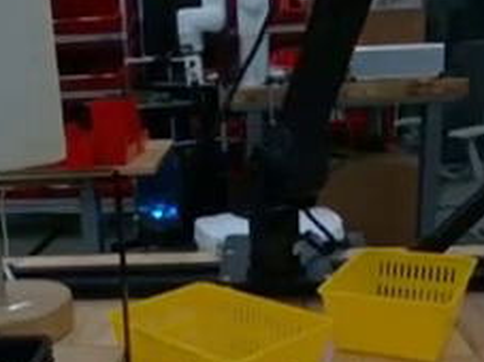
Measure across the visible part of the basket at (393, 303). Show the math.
Physical span ≈ 11.7 cm
Opposite edges: (321, 297), (459, 310)
Span in pixels = √((459 − 321)² + (310 − 297)²) = 139 px
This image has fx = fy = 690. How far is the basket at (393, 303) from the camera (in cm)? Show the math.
Distance = focal length × physical span ÷ span in pixels = 690 × 11.7 ÷ 139 = 58.1 cm
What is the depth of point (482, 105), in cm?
348.3
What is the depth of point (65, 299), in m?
0.71
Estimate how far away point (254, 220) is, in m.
0.76
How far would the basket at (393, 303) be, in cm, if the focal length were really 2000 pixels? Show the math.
Distance = focal length × physical span ÷ span in pixels = 2000 × 11.7 ÷ 139 = 168.3 cm
